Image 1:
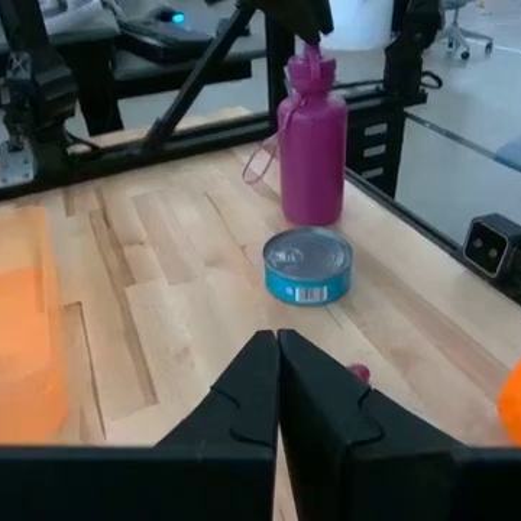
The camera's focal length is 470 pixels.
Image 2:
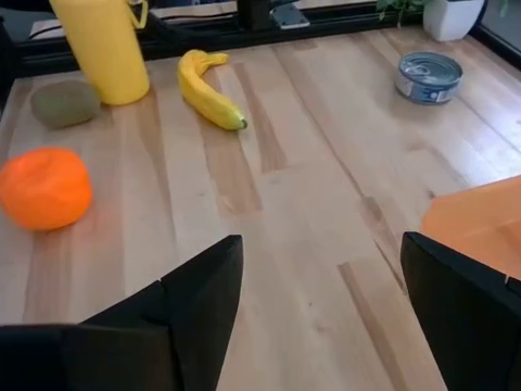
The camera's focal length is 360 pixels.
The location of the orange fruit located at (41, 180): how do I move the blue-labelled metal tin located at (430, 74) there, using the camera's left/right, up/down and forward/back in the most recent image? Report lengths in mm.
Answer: 394 millimeters left, then 148 millimeters down, then 177 millimeters back
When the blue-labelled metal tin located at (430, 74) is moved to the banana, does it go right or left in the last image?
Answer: left
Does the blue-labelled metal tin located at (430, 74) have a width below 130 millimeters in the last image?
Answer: yep
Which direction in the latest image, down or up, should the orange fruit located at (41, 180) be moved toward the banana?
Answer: up
